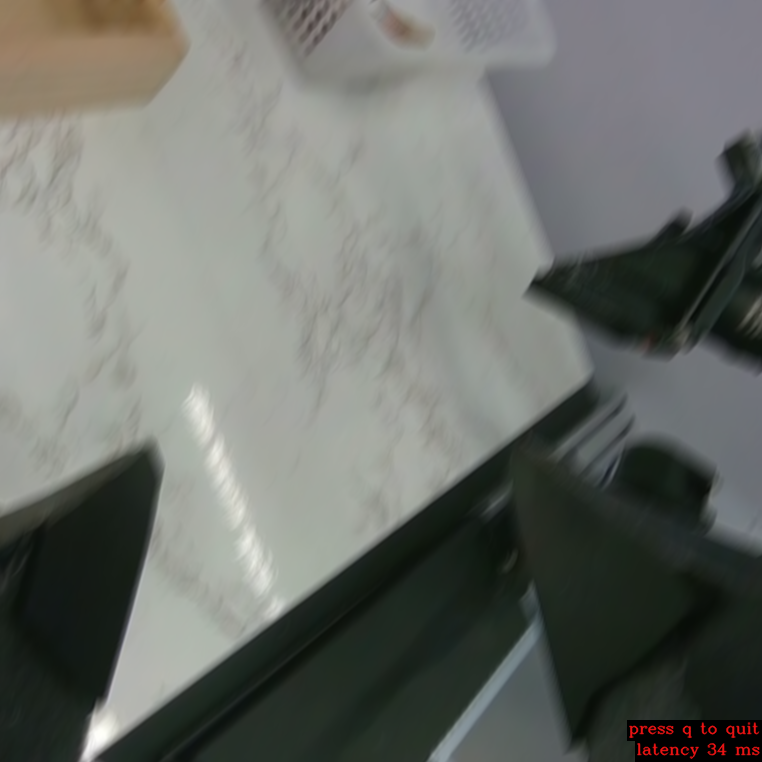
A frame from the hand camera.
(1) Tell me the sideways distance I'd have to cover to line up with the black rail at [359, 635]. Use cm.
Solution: right: 1.7 cm
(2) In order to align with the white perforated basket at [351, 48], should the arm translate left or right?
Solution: right
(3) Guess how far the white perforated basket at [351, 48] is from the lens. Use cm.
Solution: roughly 44.5 cm
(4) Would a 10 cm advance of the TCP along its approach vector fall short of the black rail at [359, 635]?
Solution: no
